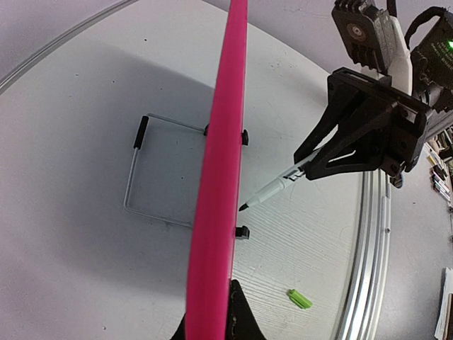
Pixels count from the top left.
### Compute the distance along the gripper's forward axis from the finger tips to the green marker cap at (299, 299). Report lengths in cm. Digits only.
12.8

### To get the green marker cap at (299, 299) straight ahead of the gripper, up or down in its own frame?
down

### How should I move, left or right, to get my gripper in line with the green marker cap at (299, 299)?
right

